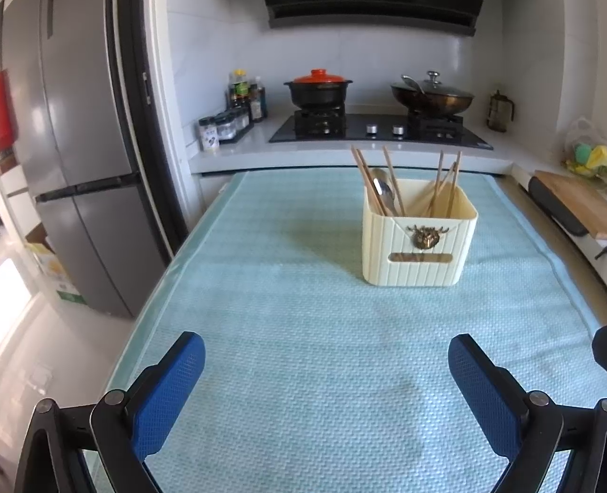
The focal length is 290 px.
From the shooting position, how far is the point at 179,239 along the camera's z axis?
967 millimetres

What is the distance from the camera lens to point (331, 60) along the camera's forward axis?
44.04 inches

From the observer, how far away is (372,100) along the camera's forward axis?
1204 millimetres

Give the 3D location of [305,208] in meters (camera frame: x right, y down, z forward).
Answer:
(0.005, -0.086, 0.655)

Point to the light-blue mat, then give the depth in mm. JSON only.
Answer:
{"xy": [309, 346], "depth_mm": 366}

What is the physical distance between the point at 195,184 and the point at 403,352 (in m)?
0.829

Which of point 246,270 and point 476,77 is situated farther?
point 476,77

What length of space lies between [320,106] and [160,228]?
0.719 m

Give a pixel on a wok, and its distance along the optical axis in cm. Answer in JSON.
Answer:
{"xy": [431, 98], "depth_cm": 81.4}

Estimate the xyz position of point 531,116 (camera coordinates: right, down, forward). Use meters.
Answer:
(0.898, -0.535, 0.817)

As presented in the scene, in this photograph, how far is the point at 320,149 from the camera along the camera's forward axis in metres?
0.812

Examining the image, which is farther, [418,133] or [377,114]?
[377,114]

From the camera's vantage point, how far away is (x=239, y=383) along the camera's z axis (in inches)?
12.90

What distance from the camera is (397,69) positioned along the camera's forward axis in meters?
1.098

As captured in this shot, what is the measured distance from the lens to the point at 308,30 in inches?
41.06

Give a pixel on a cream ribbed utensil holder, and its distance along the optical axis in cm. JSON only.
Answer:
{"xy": [417, 247], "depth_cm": 38.2}

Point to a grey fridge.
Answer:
[77,152]

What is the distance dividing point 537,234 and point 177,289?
0.754m

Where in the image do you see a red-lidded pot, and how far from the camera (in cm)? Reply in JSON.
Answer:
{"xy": [318, 89], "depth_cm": 90.8}

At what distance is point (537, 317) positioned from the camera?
1.119 ft

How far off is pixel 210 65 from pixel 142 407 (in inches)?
46.58

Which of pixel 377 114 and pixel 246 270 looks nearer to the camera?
pixel 246 270
